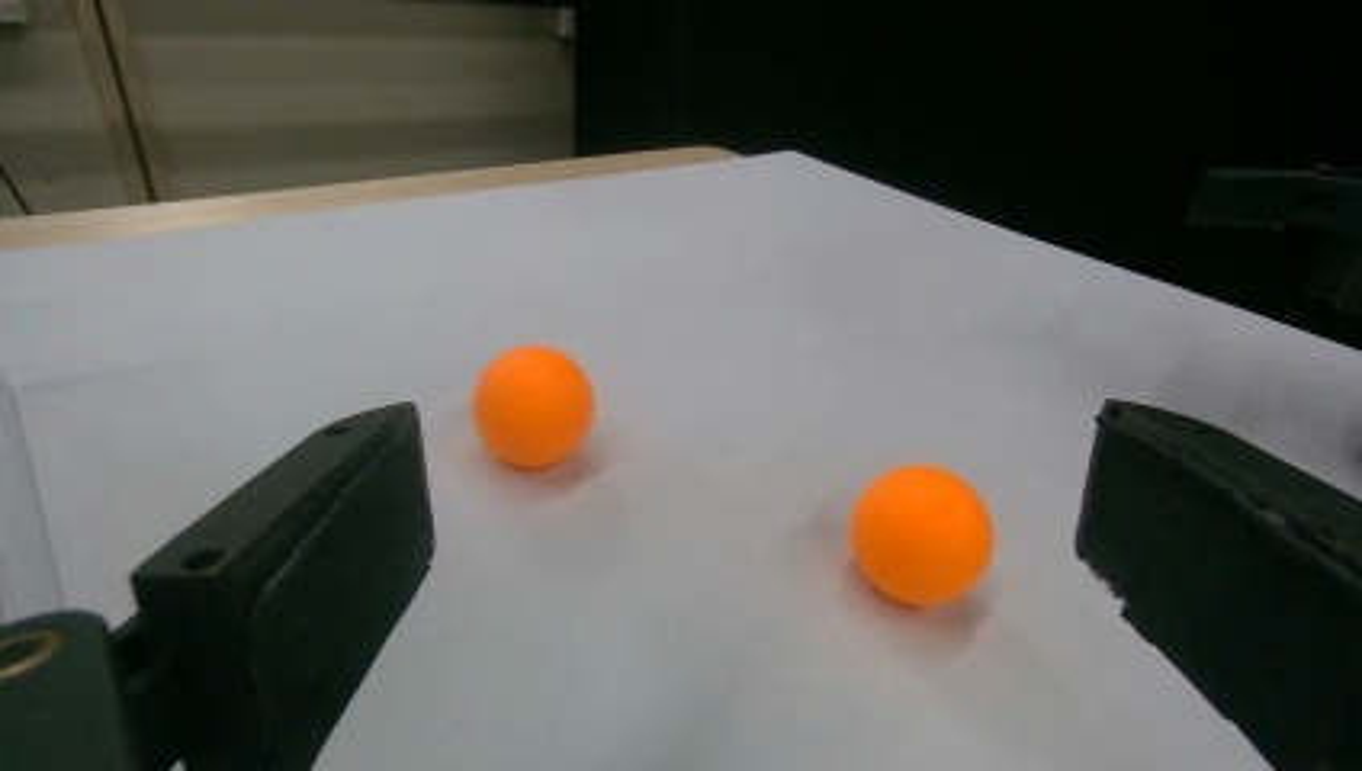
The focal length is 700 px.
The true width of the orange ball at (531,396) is 3.7 centimeters.
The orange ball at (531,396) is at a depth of 21.9 centimeters.
